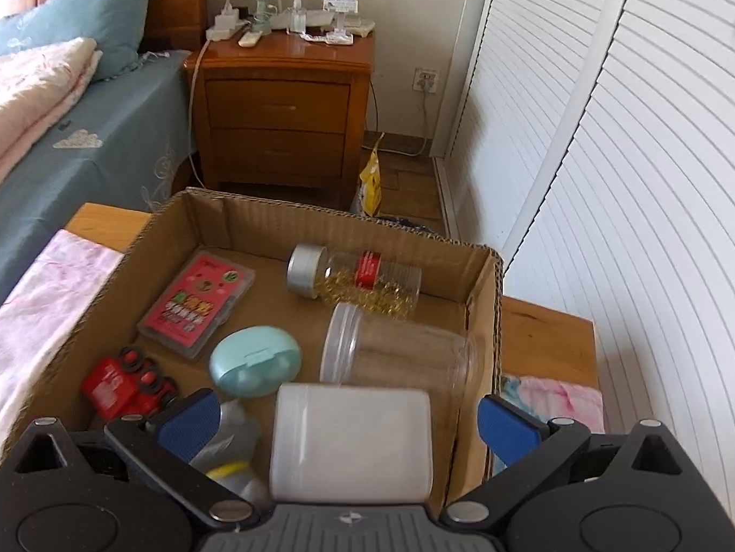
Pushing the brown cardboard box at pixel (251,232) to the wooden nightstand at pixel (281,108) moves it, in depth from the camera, farther
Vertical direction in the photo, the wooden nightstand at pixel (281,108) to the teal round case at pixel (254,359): down.
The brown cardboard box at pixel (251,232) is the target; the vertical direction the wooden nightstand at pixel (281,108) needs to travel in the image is down.
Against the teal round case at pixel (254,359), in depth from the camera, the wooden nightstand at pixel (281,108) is farther.
